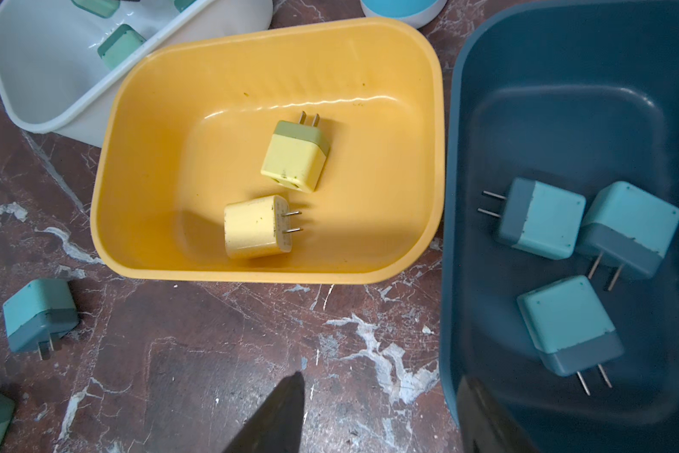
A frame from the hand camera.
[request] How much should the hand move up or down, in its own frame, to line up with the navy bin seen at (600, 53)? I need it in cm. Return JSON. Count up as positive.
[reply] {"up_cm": 9.7}
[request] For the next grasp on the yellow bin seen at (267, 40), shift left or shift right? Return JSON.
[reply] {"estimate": "left"}
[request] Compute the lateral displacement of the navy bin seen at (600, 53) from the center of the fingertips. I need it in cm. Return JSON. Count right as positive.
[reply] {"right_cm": 14.8}
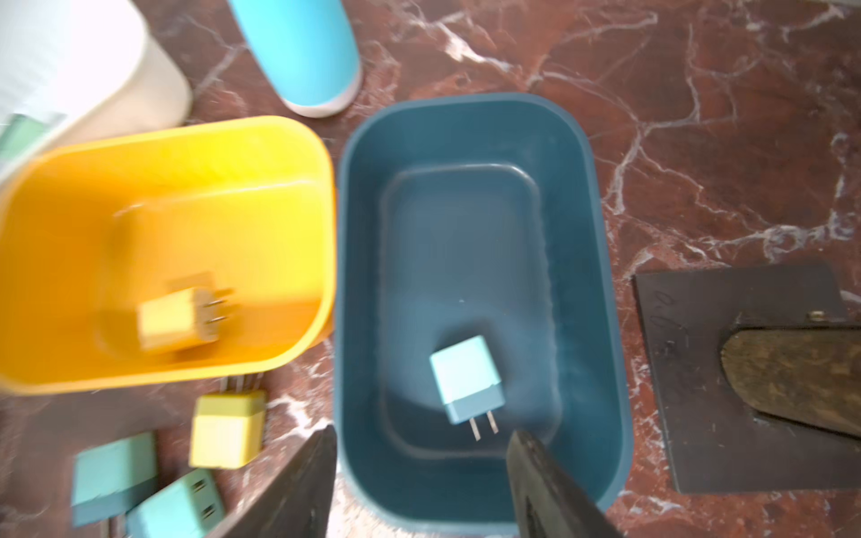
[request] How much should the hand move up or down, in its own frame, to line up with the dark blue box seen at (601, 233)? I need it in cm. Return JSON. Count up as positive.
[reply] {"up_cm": 2.5}
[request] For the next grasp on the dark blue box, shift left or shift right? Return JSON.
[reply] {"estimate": "right"}
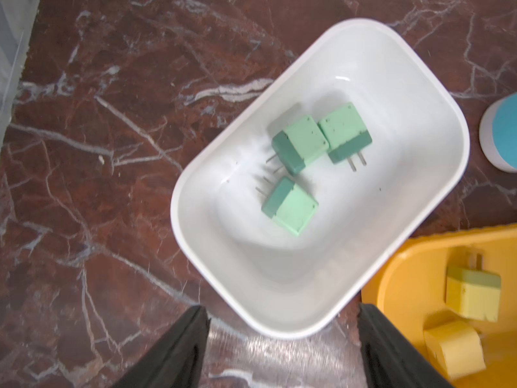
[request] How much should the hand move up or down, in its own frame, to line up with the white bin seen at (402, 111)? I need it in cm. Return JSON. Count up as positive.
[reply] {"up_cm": 5.7}
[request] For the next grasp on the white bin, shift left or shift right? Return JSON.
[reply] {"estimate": "right"}
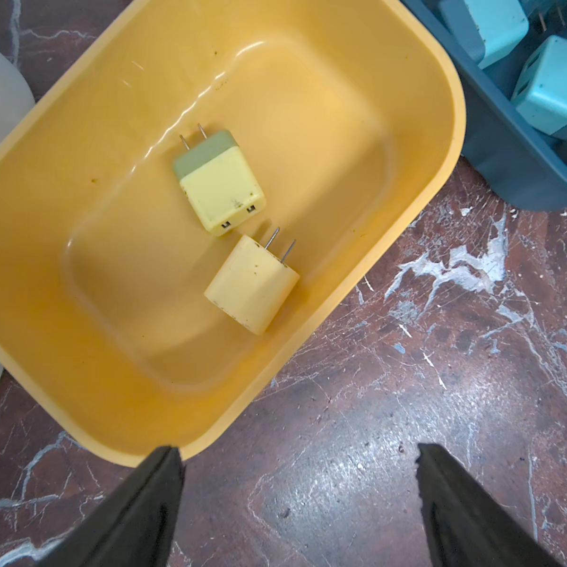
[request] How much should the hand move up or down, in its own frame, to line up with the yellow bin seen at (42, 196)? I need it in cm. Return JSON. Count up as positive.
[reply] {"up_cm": 4.8}
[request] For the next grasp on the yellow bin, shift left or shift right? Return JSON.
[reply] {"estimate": "left"}
